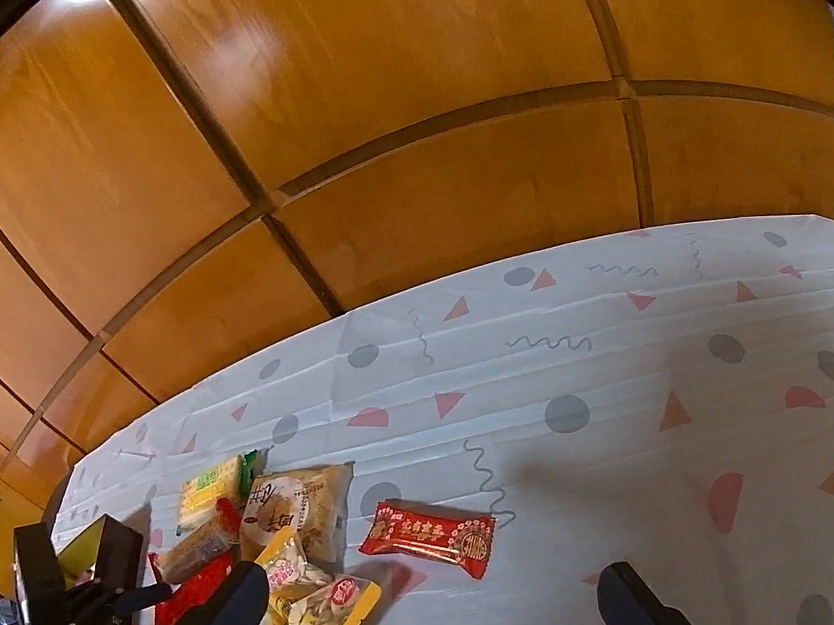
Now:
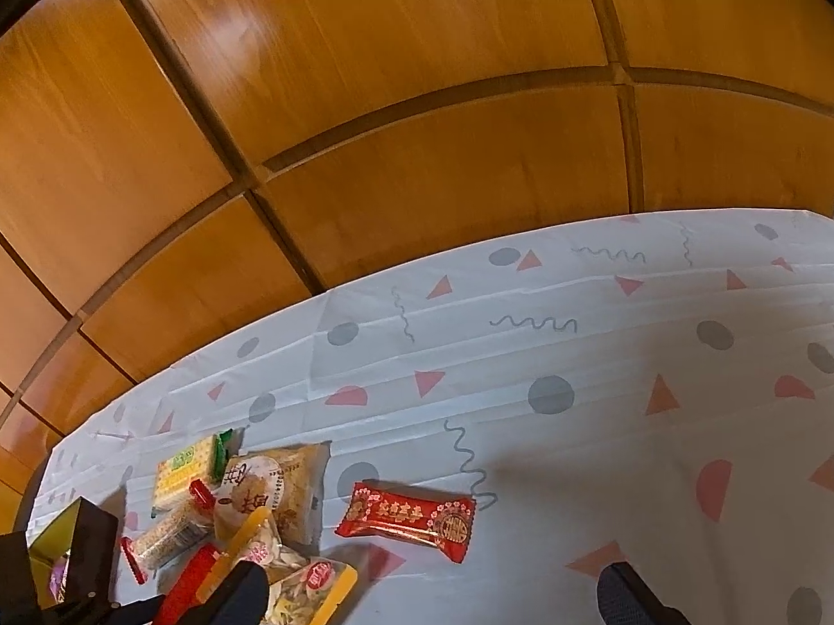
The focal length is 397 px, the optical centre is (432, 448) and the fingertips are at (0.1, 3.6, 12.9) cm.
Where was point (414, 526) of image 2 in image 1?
[436, 544]
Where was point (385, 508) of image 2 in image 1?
[408, 527]
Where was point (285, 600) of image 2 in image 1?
[310, 616]
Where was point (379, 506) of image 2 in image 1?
[402, 525]
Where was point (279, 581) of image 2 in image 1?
[304, 597]
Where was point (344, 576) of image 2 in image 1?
[368, 592]
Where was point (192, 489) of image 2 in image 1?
[217, 507]
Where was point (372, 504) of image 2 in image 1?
[395, 523]
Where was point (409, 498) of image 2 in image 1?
[431, 517]
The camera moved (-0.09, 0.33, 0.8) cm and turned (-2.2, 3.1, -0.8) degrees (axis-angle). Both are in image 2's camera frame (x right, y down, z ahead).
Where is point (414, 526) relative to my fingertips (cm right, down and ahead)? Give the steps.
In image 1: (436, 544)
Lens distortion: small
Corrected for the turn = (436, 544) rotated by (2.2, -3.1, 0.8) degrees = (413, 528)
Parallax in y = 528 - 526 = 2 px, too small to triangulate
Depth ~ 21.2 cm
Right of the camera = (x - centre x) * depth / focal length = (414 - 432) * 21.2 / 397 = -1.0 cm
Down from the camera = (y - centre y) * depth / focal length = (526 - 448) * 21.2 / 397 = 4.2 cm
Offset = (right, down, depth) - fingertips = (-1.0, 4.2, 21.2) - (0.1, 3.6, 12.9) = (-1.1, 0.6, 8.3) cm
Between the fingers? no
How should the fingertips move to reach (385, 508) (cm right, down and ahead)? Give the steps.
In image 1: (408, 527)
Lens distortion: small
Corrected for the turn = (408, 527) rotated by (2.2, -3.1, 0.8) degrees = (386, 511)
Parallax in y = 511 - 508 = 3 px, too small to triangulate
Depth ~ 22.1 cm
Right of the camera = (x - centre x) * depth / focal length = (385 - 432) * 22.1 / 397 = -2.6 cm
Down from the camera = (y - centre y) * depth / focal length = (508 - 448) * 22.1 / 397 = 3.3 cm
Offset = (right, down, depth) - fingertips = (-2.6, 3.3, 22.1) - (0.1, 3.6, 12.9) = (-2.7, -0.3, 9.2) cm
Between the fingers? no
